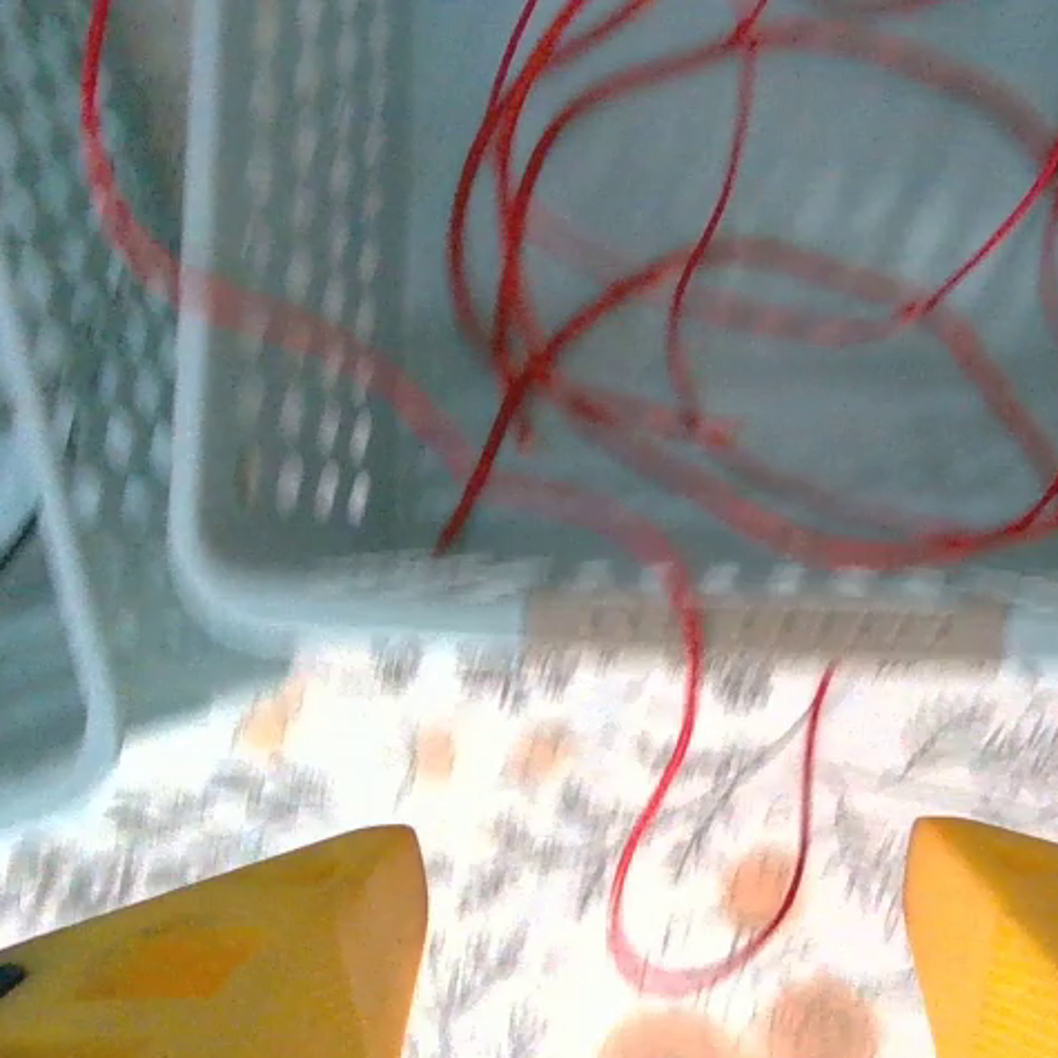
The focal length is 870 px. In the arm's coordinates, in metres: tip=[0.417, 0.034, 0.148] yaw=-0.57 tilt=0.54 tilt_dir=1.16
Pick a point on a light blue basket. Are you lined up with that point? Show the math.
Light blue basket: at (335, 110)
Going straight down, the gripper lands at: (710, 718)
Gap right in the image: about -0.081 m
Gap up in the image: about 0.144 m
Image right, in the arm's axes = (cos(yaw), sin(yaw)) = (cos(-0.57), sin(-0.57)) = (0.842, -0.540)
Image up, in the arm's axes = (-sin(yaw), cos(yaw)) = (0.540, 0.842)
Move = gap right * image right + gap up * image up = -0.081 * (0.842, -0.540) + 0.144 * (0.540, 0.842) = (0.010, 0.165) m
Target = tip + move = (0.417, 0.034) + (0.010, 0.165) = (0.427, 0.199) m
Distance to move = sqrt(0.010^2 + 0.165^2) = 0.165 m
Lined up (within 0.02 m)? 0.165 >= 0.02, so no
